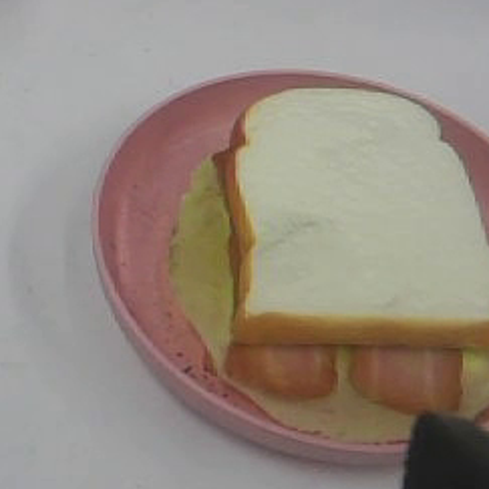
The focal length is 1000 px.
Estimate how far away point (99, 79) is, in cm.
53.8
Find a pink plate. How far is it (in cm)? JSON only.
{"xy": [157, 153], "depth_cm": 47.4}
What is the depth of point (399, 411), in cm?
38.9
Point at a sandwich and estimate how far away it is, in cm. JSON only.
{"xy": [347, 294], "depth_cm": 38.3}
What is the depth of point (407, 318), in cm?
37.8
